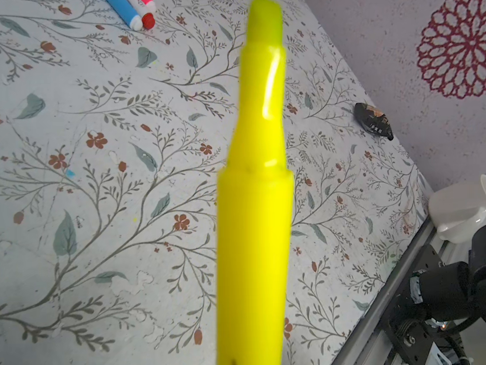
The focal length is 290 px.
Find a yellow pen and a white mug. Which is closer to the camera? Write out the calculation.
Yellow pen: pixel (256, 178), depth ≈ 5.4 cm
White mug: pixel (467, 205), depth ≈ 46.5 cm
Comparison: 5.4 < 46.5
Answer: yellow pen
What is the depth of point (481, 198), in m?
0.453
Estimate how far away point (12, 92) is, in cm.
22.8
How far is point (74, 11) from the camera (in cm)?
28.9
